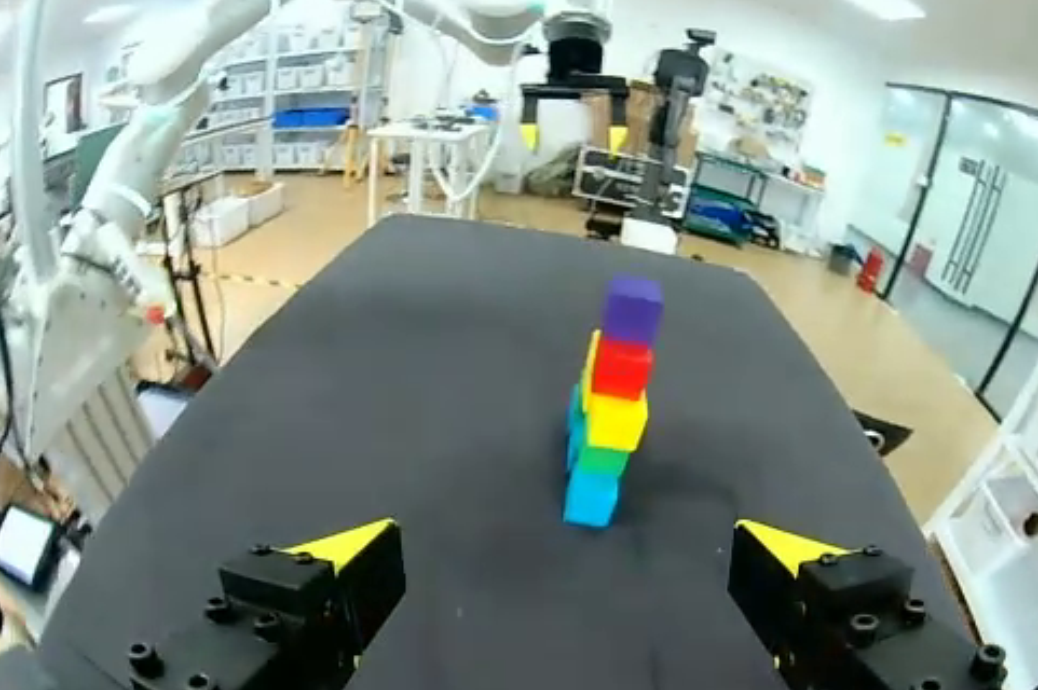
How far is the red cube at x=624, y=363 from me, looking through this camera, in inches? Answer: 10.0 inches
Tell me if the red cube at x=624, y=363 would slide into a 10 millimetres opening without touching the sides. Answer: No
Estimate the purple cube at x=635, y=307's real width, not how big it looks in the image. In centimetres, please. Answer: 3.3 centimetres
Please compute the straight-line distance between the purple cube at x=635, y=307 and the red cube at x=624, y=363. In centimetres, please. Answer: 3.2 centimetres
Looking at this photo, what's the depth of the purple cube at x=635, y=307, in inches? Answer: 10.0 inches
